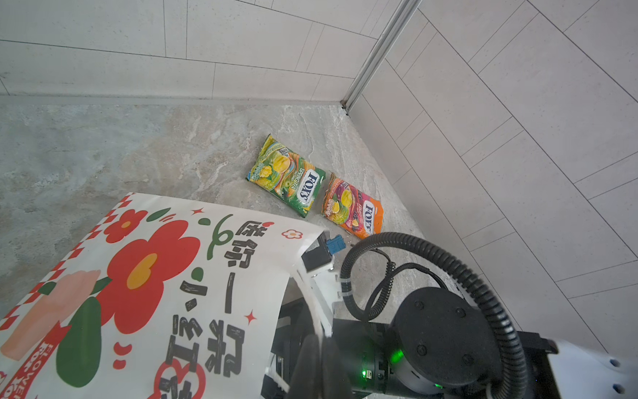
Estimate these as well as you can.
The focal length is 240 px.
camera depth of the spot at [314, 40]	614 millimeters
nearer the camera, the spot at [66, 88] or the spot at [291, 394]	the spot at [291, 394]
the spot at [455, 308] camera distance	172 millimeters
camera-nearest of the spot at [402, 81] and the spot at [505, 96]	the spot at [505, 96]
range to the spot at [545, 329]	563 millimeters
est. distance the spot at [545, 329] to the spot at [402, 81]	682 millimeters
